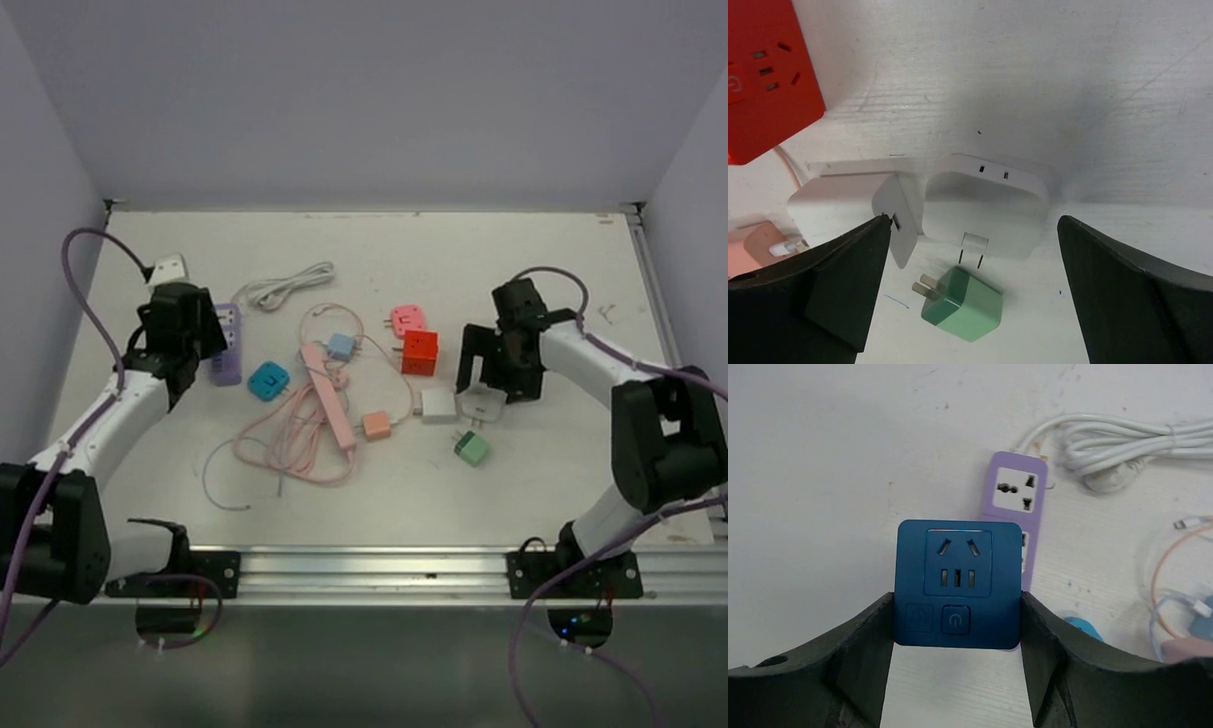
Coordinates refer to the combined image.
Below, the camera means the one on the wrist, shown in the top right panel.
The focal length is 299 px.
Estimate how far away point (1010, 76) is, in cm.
13.0
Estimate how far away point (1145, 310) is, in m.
0.073
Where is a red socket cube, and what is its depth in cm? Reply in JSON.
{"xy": [770, 76], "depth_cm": 12.1}
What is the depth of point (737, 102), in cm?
11.0
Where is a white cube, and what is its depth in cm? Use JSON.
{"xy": [842, 209], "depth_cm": 15.4}
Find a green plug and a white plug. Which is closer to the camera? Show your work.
Green plug: at (962, 302), depth ≈ 19.1 cm
White plug: at (982, 211), depth ≈ 15.6 cm
Compare the depths: 15.6 < 19.1
Closer to the camera: white plug
